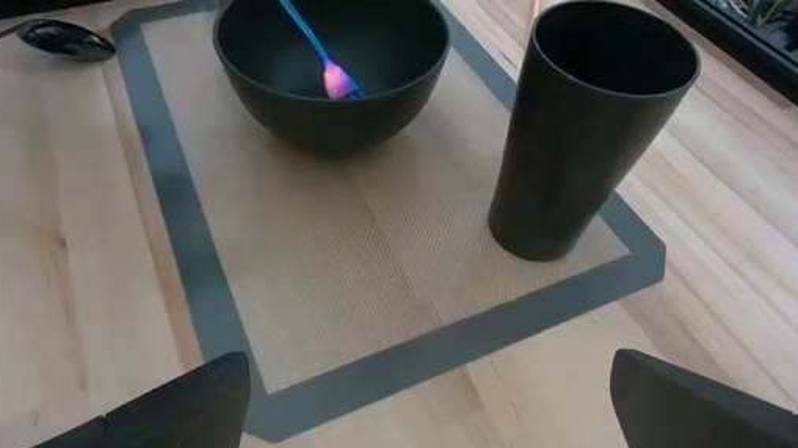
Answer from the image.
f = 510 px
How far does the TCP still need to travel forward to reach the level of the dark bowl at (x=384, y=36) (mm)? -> About 322 millimetres, forward only.
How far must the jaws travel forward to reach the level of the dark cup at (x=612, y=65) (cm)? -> 19.8 centimetres or so.
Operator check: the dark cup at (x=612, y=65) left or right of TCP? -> Right, no doubt.
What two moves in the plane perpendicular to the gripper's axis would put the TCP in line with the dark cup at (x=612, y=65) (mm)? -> It's 108 millimetres to the right and 71 millimetres up.
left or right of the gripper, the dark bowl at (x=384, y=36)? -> Confirmed: left.
